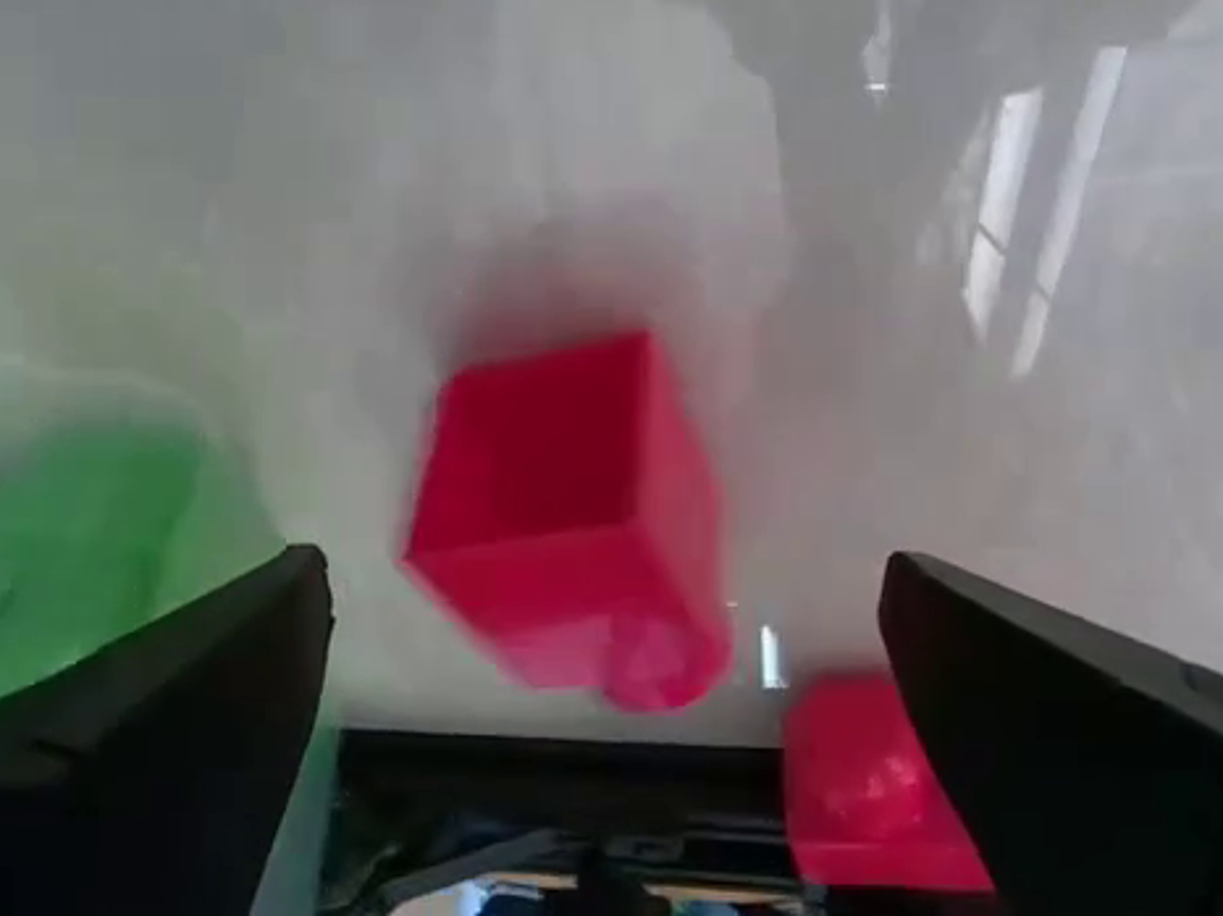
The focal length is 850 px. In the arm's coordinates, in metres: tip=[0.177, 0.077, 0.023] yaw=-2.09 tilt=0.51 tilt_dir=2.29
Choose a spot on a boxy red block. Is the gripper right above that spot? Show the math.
Boxy red block: pixel (565, 507)
Going straight down, the gripper lands at: (617, 588)
Offset right in the picture ~ -0.007 m
Offset up in the picture ~ 0.011 m
Picture right, in the arm's axes = (cos(yaw), sin(yaw)) = (cos(-2.09), sin(-2.09)) = (-0.496, -0.868)
Picture up, in the arm's axes = (-sin(yaw), cos(yaw)) = (0.868, -0.496)
Move = offset right * picture right + offset up * picture up = -0.007 * (-0.496, -0.868) + 0.011 * (0.868, -0.496) = (0.013, 0.001) m
Goal = tip + move = (0.177, 0.077) + (0.013, 0.001) = (0.190, 0.078) m
Distance to move = sqrt(0.013**2 + 0.001**2) = 0.013 m
Lined up (within 0.02 m)? 0.013 < 0.02, so yes
